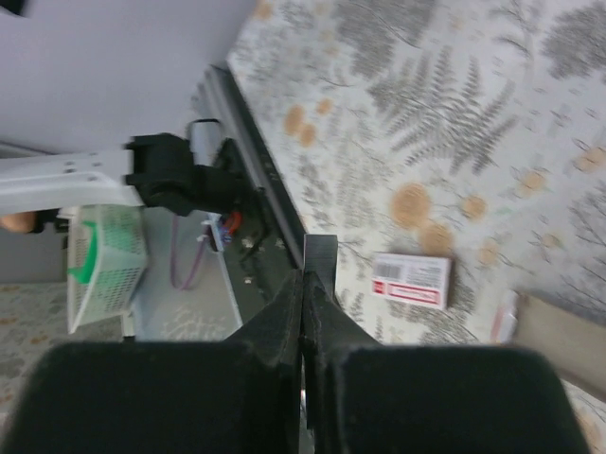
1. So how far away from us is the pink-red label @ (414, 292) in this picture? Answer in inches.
11.4 inches
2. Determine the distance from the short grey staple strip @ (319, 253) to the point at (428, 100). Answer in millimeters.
241 millimeters
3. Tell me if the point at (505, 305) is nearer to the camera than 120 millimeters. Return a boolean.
false
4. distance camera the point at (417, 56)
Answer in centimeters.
33.8 centimeters
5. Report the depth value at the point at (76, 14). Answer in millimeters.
566 millimeters
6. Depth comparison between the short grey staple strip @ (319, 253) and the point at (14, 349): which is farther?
the point at (14, 349)
